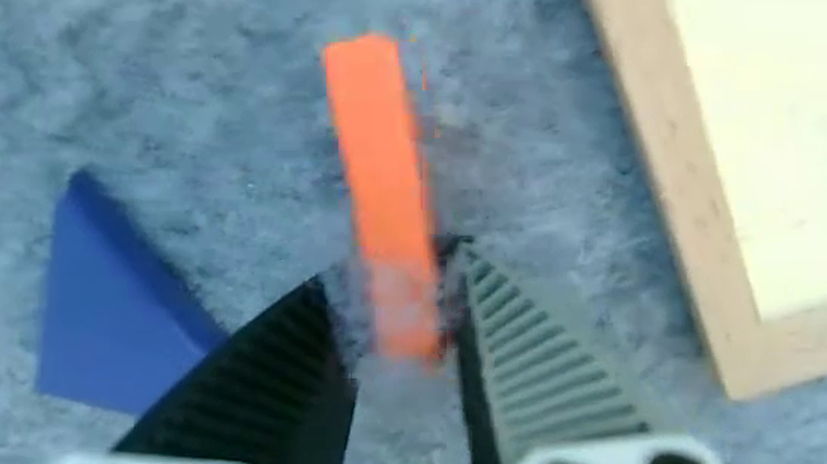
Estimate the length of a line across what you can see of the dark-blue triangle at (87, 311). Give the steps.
True size ≈ 2.7 cm
Opposite edges: (39, 353), (158, 250)
Size in the image = √((158 − 39)² + (353 − 250)²) = 157 px
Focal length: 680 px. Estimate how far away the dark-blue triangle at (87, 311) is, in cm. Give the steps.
Depth = focal length × true size ÷ size in the image = 680 × 2.7 ÷ 157 = 11.7 cm
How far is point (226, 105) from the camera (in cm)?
10.3
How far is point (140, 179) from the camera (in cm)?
10.9
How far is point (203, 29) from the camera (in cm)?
9.7
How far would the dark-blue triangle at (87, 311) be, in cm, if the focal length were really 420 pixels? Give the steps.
Depth = focal length × true size ÷ size in the image = 420 × 2.7 ÷ 157 = 7.2 cm
